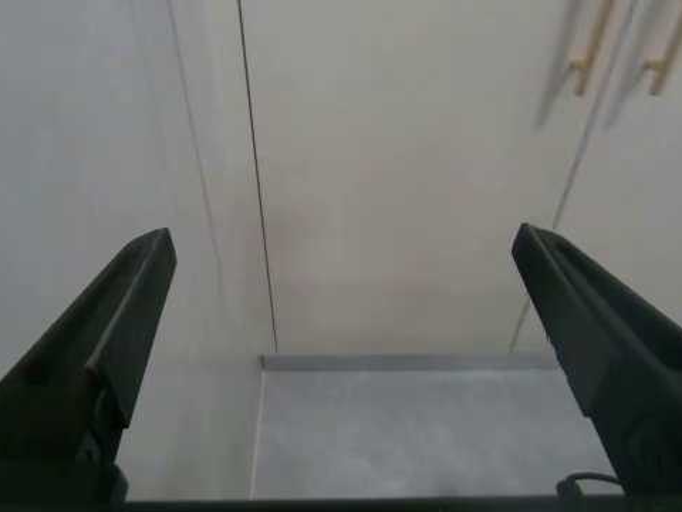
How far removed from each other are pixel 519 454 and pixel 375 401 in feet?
0.810

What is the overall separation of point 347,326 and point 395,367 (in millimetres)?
160

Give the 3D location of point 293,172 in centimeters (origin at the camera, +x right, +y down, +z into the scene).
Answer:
(-6.2, -10.6, 59.1)

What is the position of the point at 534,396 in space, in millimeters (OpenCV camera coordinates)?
(352, 256, 861)

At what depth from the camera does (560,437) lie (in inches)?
31.55

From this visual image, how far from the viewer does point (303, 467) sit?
72.8 centimetres

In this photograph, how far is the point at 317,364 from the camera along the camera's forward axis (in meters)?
0.842

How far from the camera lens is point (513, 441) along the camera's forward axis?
790 mm

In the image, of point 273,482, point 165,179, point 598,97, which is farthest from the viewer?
point 273,482

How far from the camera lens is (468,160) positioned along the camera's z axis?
57.8 centimetres

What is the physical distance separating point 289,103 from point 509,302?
0.457 m

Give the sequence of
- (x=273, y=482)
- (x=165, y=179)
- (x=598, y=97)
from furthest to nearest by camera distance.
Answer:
1. (x=273, y=482)
2. (x=598, y=97)
3. (x=165, y=179)

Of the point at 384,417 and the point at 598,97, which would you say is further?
the point at 384,417

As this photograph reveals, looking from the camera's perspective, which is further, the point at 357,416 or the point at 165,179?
the point at 357,416

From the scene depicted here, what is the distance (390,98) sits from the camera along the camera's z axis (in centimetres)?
52.6

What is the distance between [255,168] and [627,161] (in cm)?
44.2

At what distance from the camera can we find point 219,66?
503mm

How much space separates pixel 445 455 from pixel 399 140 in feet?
1.686

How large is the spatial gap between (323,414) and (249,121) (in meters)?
0.508

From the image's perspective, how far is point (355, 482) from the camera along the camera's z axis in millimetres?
716

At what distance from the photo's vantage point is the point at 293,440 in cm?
76.0

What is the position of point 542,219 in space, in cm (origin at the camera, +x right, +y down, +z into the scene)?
(26.9, -4.9, 64.1)

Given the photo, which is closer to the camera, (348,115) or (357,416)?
(348,115)
